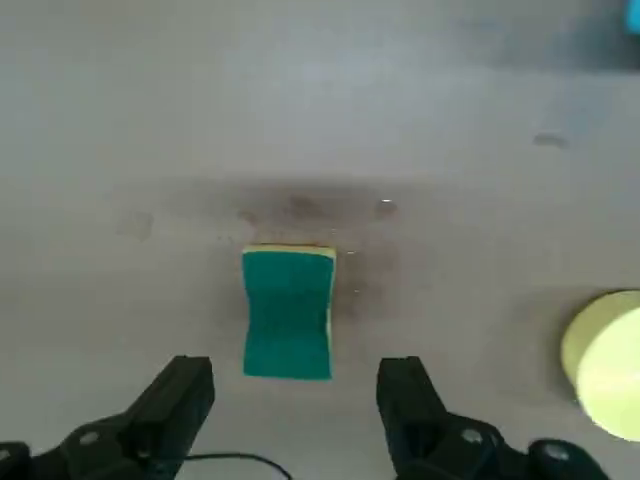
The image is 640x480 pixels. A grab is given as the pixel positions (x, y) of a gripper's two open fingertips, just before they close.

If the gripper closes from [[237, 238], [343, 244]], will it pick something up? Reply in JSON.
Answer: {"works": false, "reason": "off_balance"}

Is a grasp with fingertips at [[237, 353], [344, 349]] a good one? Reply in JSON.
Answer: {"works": true}

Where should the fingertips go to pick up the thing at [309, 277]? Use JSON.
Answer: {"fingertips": [[240, 302], [343, 305]]}

